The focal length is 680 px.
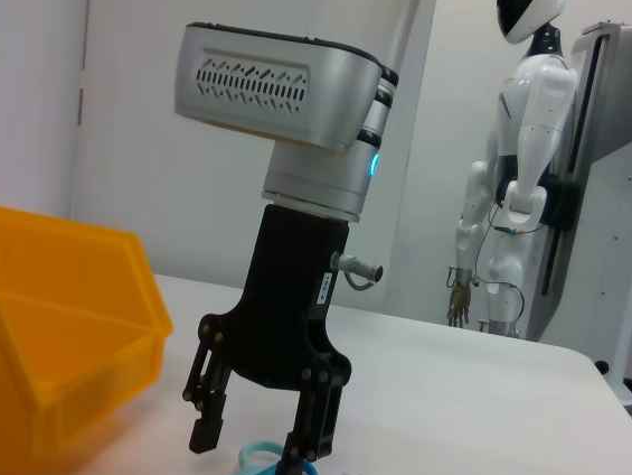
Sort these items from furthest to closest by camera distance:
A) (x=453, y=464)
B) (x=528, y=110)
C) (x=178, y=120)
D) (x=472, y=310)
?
(x=472, y=310), (x=528, y=110), (x=178, y=120), (x=453, y=464)

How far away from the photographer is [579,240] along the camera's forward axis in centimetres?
190.2

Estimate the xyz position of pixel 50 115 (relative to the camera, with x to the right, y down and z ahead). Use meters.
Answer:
(-0.295, -0.136, 0.759)

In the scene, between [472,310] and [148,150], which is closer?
[148,150]

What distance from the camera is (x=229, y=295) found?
0.770 m

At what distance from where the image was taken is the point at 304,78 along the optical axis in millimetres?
307

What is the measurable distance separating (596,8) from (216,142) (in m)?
2.004

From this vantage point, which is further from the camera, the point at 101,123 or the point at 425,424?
the point at 101,123

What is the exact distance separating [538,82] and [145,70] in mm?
1239

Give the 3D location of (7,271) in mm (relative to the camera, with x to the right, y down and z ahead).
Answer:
(-221, 24, 488)

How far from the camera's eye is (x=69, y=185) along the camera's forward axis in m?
0.835

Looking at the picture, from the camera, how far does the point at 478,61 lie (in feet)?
7.915

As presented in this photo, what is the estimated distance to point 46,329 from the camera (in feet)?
1.586

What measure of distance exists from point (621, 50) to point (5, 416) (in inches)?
71.98

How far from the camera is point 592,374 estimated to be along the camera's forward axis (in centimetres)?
67.8

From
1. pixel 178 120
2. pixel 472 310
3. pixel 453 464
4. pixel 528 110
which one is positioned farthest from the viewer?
pixel 472 310

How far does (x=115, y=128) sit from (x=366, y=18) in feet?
1.826

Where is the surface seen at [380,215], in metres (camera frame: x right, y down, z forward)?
(0.075, -0.025, 0.793)

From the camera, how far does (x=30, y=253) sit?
48.2 cm

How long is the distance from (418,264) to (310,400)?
225.7cm

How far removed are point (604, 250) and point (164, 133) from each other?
1.455 m

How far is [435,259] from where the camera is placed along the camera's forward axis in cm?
255.2

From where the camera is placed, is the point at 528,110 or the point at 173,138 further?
the point at 528,110
